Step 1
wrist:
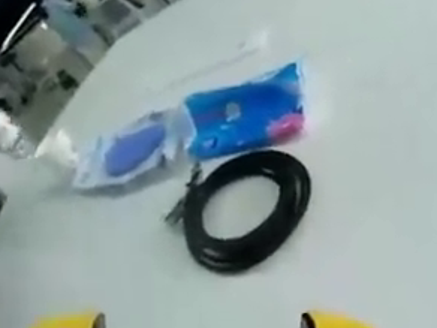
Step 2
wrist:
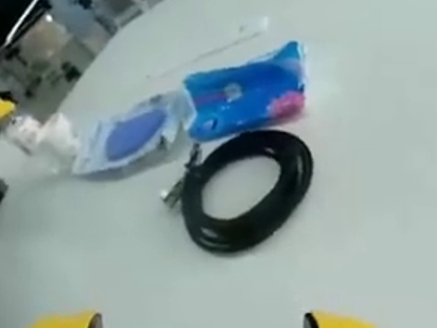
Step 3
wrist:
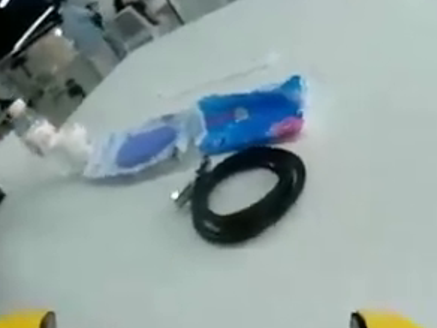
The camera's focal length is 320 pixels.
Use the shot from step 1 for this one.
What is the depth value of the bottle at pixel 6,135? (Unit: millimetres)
426 mm
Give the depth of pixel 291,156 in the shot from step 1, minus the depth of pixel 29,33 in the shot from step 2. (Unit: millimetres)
-3888 mm
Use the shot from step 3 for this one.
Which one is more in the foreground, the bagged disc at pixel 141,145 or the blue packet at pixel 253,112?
the blue packet
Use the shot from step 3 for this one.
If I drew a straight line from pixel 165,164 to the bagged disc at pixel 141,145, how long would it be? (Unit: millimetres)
75 mm
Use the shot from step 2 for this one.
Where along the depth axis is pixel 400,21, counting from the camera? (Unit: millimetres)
255 mm
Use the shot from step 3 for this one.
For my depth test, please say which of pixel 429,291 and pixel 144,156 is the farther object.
pixel 144,156
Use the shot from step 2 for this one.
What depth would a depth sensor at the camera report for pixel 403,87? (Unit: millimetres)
211 mm
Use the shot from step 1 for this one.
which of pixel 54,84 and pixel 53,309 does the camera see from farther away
pixel 54,84
